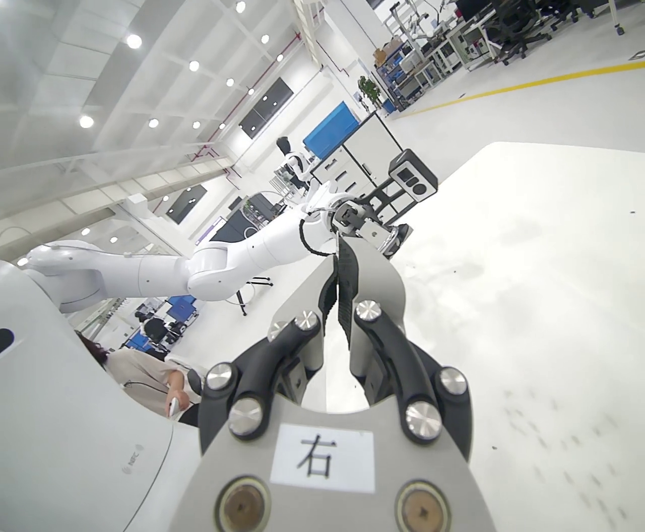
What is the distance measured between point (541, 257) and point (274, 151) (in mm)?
6666

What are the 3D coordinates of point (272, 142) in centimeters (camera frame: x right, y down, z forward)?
(-140.1, -275.1, 617.0)

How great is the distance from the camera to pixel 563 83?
1.871 meters

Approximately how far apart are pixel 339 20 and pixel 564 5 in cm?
375.1

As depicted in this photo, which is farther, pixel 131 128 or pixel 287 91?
pixel 287 91

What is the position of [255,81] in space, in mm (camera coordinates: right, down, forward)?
(-1789, -4168, 5837)

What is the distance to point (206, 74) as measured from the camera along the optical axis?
4573 mm

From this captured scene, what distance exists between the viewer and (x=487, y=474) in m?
0.191

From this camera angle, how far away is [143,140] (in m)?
4.587

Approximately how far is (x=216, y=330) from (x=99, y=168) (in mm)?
3651

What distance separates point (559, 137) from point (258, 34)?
5785mm

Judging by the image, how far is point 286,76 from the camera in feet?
19.336

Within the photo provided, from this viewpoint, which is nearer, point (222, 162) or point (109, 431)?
point (109, 431)

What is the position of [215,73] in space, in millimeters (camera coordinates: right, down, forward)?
(-2309, -3618, 4766)

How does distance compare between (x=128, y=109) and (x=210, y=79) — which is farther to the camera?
(x=210, y=79)

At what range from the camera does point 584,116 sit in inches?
56.37

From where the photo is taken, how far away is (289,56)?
5765mm

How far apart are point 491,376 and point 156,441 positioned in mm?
482

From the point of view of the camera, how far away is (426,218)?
577 mm

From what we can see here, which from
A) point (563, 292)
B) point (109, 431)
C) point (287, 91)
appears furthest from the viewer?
point (287, 91)

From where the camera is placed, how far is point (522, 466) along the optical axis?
0.177 m

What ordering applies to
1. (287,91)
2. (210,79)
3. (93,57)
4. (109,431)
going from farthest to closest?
(287,91) → (210,79) → (93,57) → (109,431)

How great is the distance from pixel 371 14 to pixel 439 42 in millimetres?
1511
